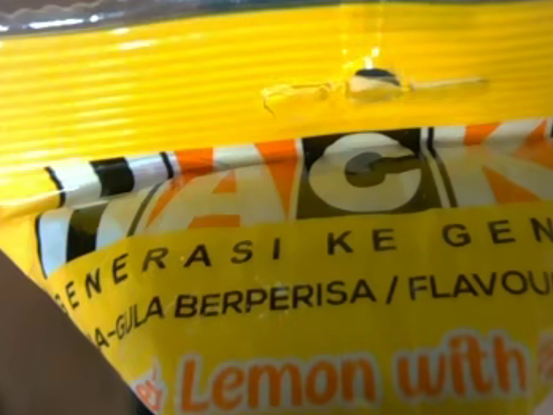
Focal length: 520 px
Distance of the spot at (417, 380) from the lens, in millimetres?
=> approximately 65 millimetres
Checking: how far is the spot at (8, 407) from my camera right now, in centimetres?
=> approximately 51.3 centimetres
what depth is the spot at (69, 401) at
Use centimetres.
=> approximately 48.1 centimetres
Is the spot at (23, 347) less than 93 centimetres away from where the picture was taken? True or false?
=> true
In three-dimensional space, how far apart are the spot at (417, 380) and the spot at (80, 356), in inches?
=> approximately 18.5 inches
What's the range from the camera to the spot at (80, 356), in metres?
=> approximately 0.481 metres
